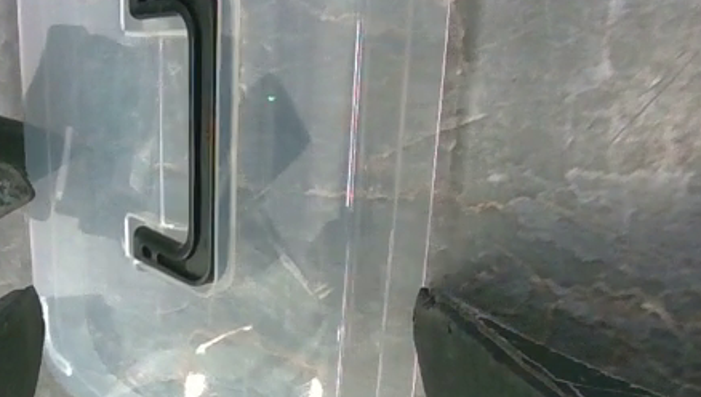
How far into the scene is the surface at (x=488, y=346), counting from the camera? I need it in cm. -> 11.2 cm
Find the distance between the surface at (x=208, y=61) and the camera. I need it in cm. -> 18.7 cm
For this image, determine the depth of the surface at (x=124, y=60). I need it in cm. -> 23.4 cm
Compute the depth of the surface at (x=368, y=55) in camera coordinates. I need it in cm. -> 16.1 cm
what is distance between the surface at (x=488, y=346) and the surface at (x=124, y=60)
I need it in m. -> 0.173 m
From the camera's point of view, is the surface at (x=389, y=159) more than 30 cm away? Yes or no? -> no
